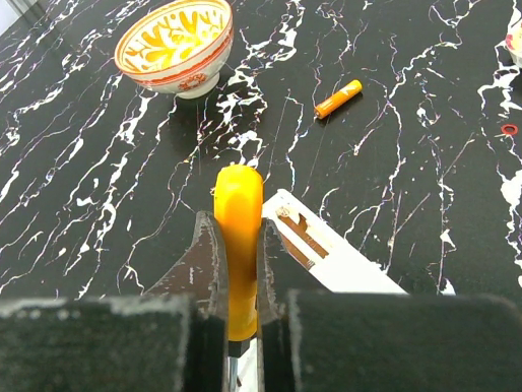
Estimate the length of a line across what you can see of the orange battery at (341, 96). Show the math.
Real size ~ 4.6 cm
Edge pixels: (315, 115), (361, 83)
Size in pixels = sqrt((361 - 315)**2 + (115 - 83)**2) = 56 px
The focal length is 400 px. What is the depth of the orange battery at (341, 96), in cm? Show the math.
Depth = focal length * real size / size in pixels = 400 * 4.6 / 56 = 32.9 cm
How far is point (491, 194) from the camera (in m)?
0.238
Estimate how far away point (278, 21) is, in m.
0.426
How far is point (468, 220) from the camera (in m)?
0.233
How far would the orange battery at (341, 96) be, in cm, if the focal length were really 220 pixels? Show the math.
Depth = focal length * real size / size in pixels = 220 * 4.6 / 56 = 18.1 cm
